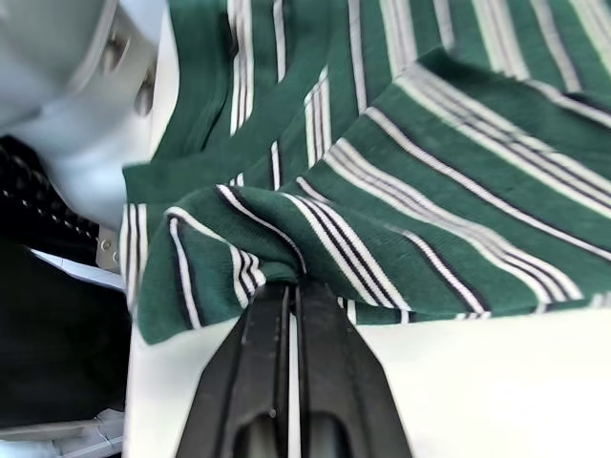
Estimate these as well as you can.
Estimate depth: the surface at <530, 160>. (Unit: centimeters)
approx. 14.3 centimeters
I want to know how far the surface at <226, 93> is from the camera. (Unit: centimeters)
approx. 17.7 centimeters
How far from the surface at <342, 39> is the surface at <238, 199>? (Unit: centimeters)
approx. 13.3 centimeters
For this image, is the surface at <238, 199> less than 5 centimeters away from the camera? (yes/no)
no
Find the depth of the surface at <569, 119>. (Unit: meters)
approx. 0.142 meters
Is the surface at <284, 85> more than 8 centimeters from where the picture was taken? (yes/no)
yes
